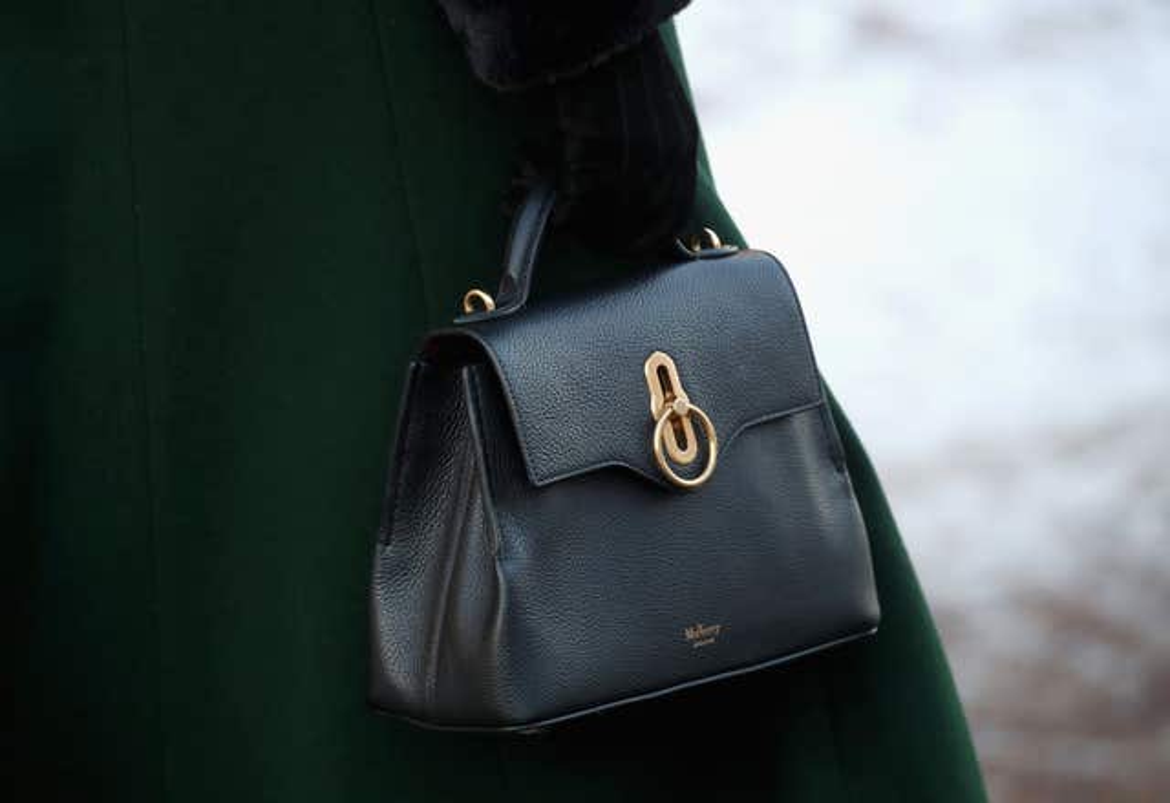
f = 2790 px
Please tell me the depth of the leather handle as seen from the camera. [feet] Round it. Number only.
Answer:
4
What's the distance from my viewpoint to the handbag flap in feet? Round it. Number only.
Answer:
4
Checking: how far is the gold clasp near (677, 423) from my camera right now in feet? Round it. Number only.
Answer:
4
